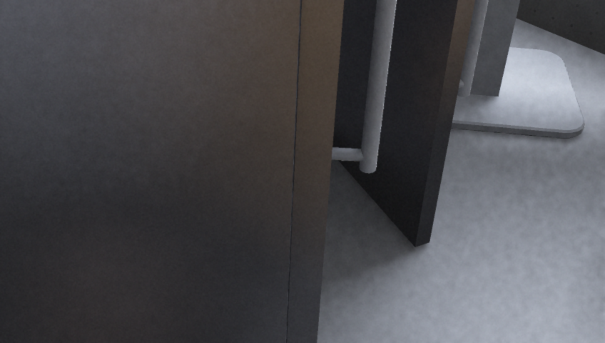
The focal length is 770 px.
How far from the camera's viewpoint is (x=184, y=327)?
13.71 inches

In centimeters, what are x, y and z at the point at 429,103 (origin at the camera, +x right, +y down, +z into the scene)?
(9.0, -4.8, 54.8)

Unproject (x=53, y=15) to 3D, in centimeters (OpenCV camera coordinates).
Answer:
(-8.3, -5.2, 25.8)

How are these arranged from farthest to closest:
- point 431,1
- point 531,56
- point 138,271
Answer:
point 531,56
point 431,1
point 138,271

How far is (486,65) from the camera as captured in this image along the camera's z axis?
2.548 feet

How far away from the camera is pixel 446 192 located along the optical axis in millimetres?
681

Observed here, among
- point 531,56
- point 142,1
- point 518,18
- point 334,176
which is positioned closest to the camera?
point 142,1

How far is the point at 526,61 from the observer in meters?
0.860

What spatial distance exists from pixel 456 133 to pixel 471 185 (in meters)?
0.083

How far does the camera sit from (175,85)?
0.895ft

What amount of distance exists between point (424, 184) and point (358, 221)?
84mm

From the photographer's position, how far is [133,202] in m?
0.306

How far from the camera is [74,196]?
1.001 feet

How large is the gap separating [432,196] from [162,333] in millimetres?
295

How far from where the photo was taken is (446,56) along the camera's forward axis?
0.516 meters

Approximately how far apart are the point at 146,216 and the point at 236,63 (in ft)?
0.264

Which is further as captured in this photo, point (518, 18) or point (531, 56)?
point (518, 18)

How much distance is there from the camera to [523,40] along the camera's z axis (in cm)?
92.3

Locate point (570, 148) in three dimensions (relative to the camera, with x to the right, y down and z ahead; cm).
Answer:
(25.7, -2.2, 74.4)

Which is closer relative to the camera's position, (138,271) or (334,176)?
(138,271)

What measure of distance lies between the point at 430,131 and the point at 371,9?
4.23 inches

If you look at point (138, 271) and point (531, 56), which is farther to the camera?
point (531, 56)

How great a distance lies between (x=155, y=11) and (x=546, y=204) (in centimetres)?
49.9
